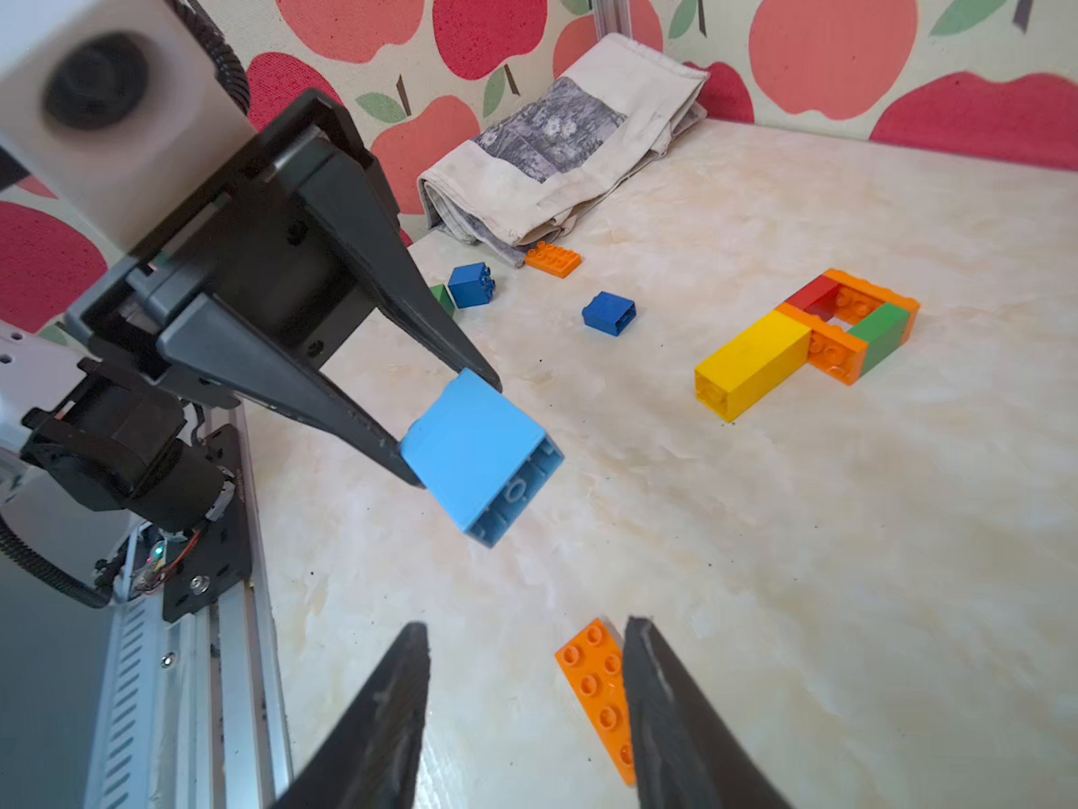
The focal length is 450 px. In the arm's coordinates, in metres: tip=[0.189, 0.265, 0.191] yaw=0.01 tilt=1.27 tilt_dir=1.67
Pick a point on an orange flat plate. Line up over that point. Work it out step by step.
Orange flat plate: at (595, 694)
Spot straight below the gripper: (629, 783)
Offset right in the image ≈ -0.012 m
Offset up in the image ≈ 0.033 m
Image right, in the arm's axes = (cos(yaw), sin(yaw)) = (cos(0.01), sin(0.01)) = (1.000, 0.010)
Image up, in the arm's axes = (-sin(yaw), cos(yaw)) = (-0.010, 1.000)
Move = offset right · image right + offset up · image up = -0.012 · (1.000, 0.010) + 0.033 · (-0.010, 1.000) = (-0.012, 0.033) m
Target = tip + move = (0.189, 0.265) + (-0.012, 0.033) = (0.177, 0.298) m
Length of the move = √((-0.012)² + 0.033²) = 0.035 m
Lined up already (within 0.02 m)? 0.035 ≥ 0.02, so no
